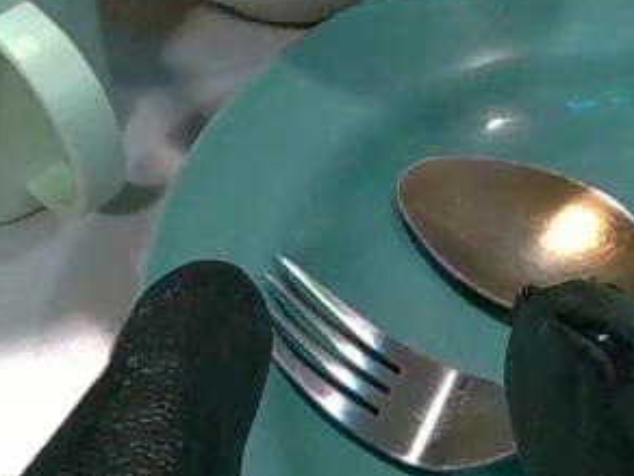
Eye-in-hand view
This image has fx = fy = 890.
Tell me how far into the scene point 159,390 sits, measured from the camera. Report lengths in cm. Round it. About 7 cm.
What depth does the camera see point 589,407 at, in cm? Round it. About 8 cm.
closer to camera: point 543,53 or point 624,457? Point 624,457.
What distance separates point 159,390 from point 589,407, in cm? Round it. About 4 cm.
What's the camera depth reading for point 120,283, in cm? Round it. About 21 cm.
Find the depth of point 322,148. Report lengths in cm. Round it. About 21 cm.
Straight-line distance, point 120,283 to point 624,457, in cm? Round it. About 16 cm.
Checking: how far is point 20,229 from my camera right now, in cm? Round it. About 22 cm.
